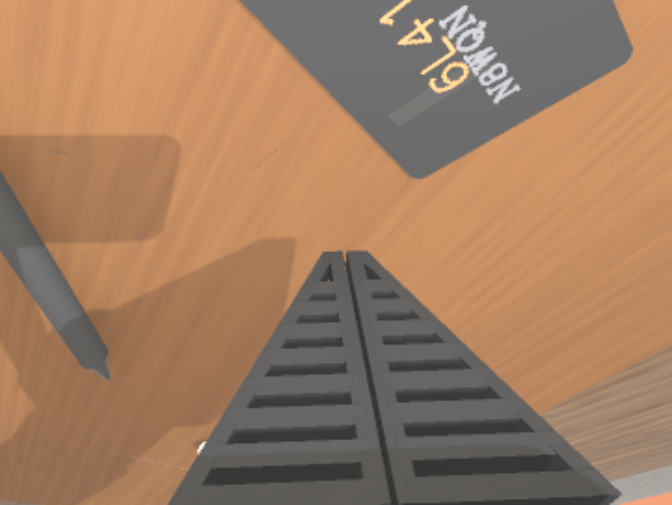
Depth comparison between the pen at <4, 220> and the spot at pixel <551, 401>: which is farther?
the spot at pixel <551, 401>
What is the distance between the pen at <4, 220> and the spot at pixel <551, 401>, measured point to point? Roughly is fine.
about 236 millimetres
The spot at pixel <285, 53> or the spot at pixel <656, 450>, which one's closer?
the spot at pixel <285, 53>
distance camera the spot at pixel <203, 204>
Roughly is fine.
about 126 millimetres
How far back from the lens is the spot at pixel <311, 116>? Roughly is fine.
about 107 millimetres
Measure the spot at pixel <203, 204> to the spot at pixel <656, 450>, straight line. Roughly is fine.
about 309 millimetres
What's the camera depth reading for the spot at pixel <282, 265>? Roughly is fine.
about 150 millimetres
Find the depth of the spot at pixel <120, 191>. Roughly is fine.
about 119 millimetres
